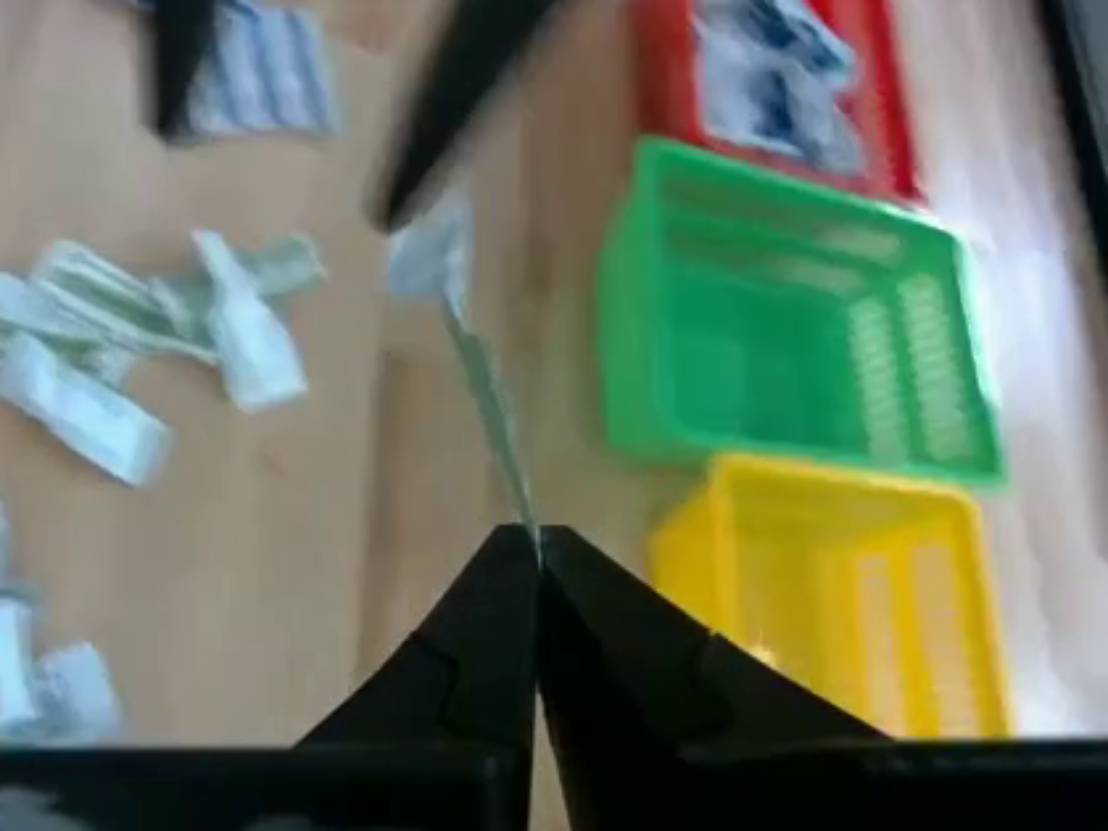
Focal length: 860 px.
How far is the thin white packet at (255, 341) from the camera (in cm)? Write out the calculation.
Physical span ≈ 5.1 cm
Edge pixels: (234, 256), (271, 405)
Span in pixels = sqrt((271 - 234)^2 + (405 - 256)^2) = 154 px
Depth = focal length * physical span / span in pixels = 860 * 5.1 / 154 = 28.5 cm
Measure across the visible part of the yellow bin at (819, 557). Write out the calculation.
Physical span ≈ 11.6 cm
Edge pixels: (653, 569), (995, 620)
Span in pixels = sqrt((995 - 653)^2 + (620 - 569)^2) = 346 px
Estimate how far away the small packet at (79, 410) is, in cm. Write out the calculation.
Physical span ≈ 5.3 cm
Edge pixels: (3, 359), (159, 463)
Span in pixels = sqrt((159 - 3)^2 + (463 - 359)^2) = 187 px
Depth = focal length * physical span / span in pixels = 860 * 5.3 / 187 = 24.4 cm
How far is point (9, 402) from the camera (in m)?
0.252
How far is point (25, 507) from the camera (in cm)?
24.5
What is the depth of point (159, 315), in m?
0.275
